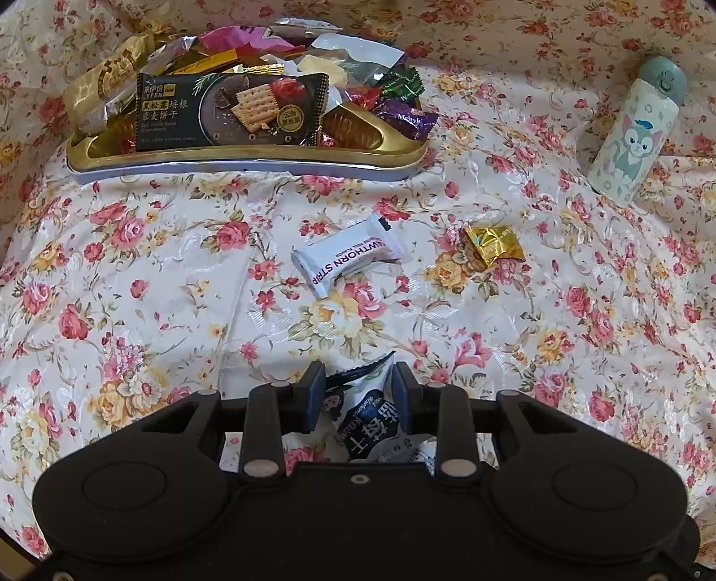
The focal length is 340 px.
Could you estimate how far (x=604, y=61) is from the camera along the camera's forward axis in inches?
9.26

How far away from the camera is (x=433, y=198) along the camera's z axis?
0.780ft

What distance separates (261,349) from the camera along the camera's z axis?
0.599ft

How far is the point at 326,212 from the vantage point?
22.2 centimetres

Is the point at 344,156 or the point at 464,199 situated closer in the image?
the point at 344,156

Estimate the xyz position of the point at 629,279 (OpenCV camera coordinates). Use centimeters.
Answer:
(26.8, -1.2, 25.1)

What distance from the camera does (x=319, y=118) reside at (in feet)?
0.709

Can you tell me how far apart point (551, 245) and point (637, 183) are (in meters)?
0.183

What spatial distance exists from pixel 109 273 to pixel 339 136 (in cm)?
18.8

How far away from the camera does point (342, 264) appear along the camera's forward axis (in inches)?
7.68

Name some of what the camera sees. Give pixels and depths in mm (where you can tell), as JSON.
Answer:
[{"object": "dark cracker pack", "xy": [232, 112], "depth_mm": 191}, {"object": "cartoon bottle", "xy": [636, 130]}, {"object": "floral cloth", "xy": [133, 314], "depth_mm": 176}, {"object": "gold tray", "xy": [250, 157], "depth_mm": 204}, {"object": "gold-wrapped candy", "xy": [492, 242], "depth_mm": 222}, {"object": "navy-and-white packet", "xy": [371, 421], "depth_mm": 141}]

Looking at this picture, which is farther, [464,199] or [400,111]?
[464,199]

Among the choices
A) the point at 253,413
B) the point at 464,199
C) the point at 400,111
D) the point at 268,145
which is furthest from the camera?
the point at 464,199

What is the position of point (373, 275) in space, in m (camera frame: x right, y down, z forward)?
(0.010, -0.010, 0.212)

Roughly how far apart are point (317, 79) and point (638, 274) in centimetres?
35.0

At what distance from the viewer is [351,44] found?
0.231 metres

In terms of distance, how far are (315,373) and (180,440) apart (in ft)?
0.233

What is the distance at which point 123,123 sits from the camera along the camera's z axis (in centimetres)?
18.9
